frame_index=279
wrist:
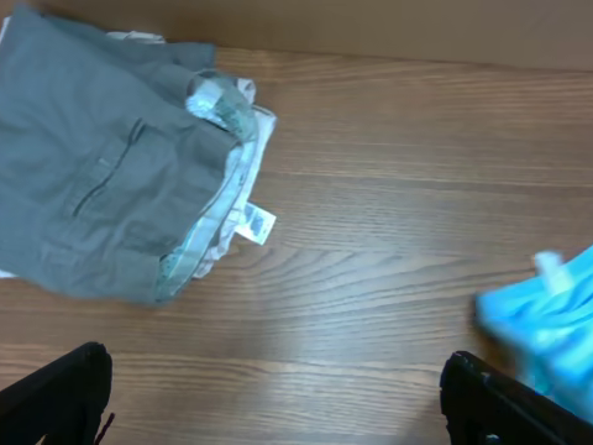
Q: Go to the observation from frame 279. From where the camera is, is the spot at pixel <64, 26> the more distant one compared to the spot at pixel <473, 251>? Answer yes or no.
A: No
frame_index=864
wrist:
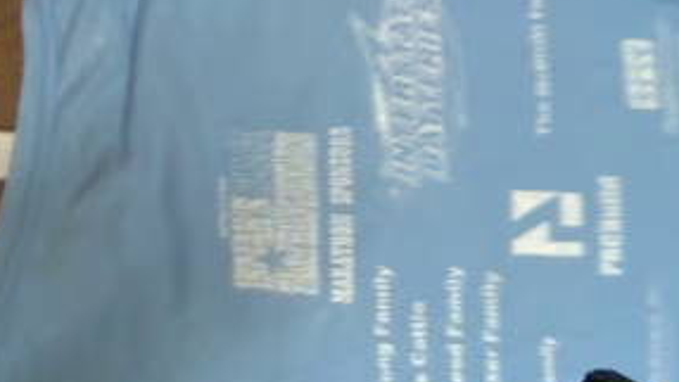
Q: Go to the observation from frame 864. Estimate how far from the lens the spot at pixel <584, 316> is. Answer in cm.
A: Around 47.8 cm
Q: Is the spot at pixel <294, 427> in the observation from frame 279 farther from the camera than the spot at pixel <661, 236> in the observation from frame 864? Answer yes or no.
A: No
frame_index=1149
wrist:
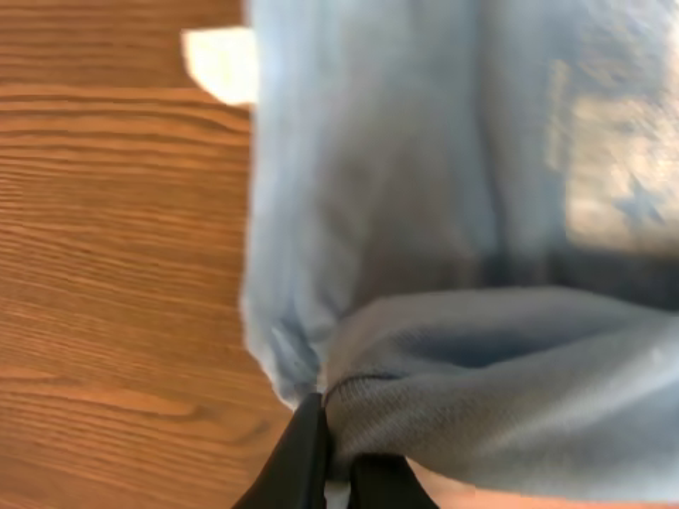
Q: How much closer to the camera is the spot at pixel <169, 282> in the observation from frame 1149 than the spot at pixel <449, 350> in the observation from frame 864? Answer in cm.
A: 24.2 cm
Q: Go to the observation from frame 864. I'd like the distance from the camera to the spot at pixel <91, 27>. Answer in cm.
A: Around 42.0 cm
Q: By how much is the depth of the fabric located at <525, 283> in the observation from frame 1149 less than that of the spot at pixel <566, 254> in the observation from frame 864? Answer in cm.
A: 30.2 cm
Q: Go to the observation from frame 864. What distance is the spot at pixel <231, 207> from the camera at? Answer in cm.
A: Around 43.8 cm
